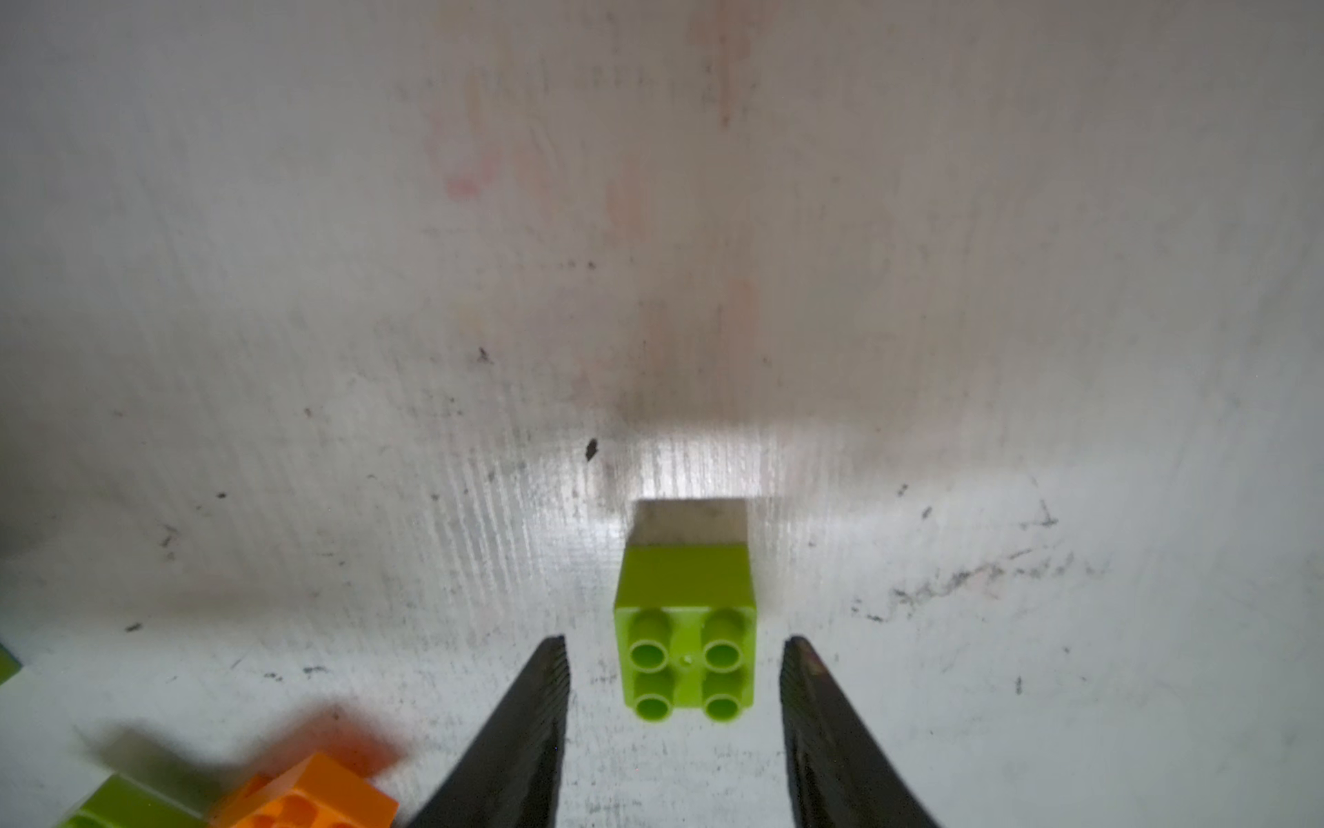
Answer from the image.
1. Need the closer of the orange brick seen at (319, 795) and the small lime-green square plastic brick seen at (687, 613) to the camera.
I'd say the small lime-green square plastic brick.
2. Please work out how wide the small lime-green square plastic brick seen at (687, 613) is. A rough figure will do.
Something like 3 cm.
